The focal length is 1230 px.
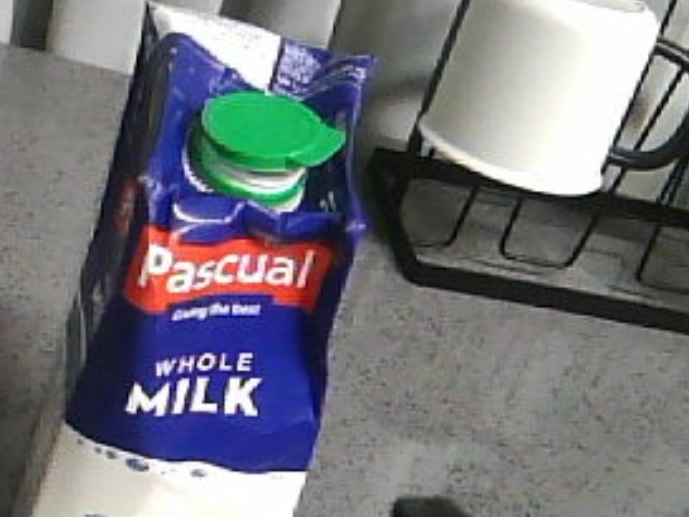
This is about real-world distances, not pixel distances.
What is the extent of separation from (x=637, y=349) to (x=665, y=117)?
0.12m

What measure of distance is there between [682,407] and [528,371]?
0.262 feet

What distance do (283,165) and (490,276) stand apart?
39.0 centimetres

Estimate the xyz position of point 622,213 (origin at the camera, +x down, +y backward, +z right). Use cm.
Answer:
(-2.8, -79.7, 17.1)

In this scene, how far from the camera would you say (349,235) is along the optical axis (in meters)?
0.30

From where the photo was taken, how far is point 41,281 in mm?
554

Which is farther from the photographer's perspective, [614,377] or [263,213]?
[614,377]

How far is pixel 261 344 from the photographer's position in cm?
31.5

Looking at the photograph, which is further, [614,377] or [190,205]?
[614,377]

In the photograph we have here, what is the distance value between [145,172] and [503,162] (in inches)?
13.73

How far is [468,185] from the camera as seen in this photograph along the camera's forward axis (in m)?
0.76

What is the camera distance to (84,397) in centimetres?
31.1

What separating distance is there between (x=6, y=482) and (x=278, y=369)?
0.17m

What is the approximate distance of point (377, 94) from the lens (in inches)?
32.14

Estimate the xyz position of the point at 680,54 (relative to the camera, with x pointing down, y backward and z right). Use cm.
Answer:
(-9.7, -61.5, 15.8)

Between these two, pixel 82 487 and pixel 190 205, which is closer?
pixel 190 205

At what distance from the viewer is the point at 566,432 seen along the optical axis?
1.921 ft

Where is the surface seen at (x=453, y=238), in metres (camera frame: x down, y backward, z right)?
(-0.011, -0.699, 0.060)

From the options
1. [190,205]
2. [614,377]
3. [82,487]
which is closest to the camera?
[190,205]

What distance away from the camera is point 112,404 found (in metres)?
0.31

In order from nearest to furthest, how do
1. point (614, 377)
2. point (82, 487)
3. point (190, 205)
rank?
point (190, 205) < point (82, 487) < point (614, 377)

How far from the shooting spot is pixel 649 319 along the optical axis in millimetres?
702

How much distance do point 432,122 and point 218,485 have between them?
13.73 inches
